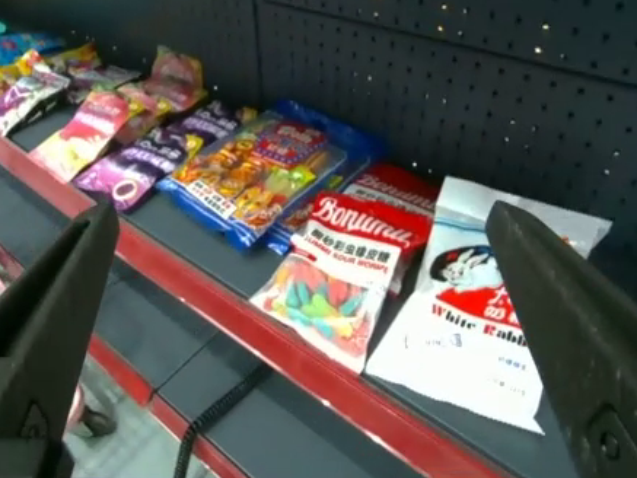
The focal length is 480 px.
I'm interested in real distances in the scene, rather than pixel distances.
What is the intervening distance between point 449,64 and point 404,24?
0.065 meters

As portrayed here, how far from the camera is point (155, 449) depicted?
33.42 inches

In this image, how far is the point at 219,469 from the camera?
77.1cm

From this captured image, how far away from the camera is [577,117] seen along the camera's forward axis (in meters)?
0.481

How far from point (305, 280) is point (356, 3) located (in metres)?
0.317

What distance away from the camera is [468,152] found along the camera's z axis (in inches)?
22.47

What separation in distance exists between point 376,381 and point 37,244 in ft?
3.270

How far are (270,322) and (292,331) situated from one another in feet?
0.083

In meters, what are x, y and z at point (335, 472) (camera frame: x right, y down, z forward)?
(0.025, 0.357, 0.739)

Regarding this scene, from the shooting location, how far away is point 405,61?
21.51 inches

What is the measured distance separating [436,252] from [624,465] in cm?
37.9

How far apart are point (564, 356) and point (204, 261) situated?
0.439 m

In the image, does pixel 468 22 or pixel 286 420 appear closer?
pixel 468 22

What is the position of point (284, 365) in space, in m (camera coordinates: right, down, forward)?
(-0.032, 0.119, 0.451)

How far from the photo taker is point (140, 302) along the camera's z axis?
940 millimetres

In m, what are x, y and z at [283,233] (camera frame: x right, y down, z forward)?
(-0.038, -0.005, 0.517)

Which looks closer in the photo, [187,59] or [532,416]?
[532,416]

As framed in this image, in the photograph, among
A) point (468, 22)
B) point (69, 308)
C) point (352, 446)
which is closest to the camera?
point (69, 308)

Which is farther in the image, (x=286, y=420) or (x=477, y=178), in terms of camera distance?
(x=286, y=420)

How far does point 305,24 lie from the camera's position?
0.594 metres

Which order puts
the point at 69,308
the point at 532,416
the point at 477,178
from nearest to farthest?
the point at 69,308 → the point at 532,416 → the point at 477,178

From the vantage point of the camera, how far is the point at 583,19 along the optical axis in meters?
0.432

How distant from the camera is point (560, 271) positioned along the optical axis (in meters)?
0.104
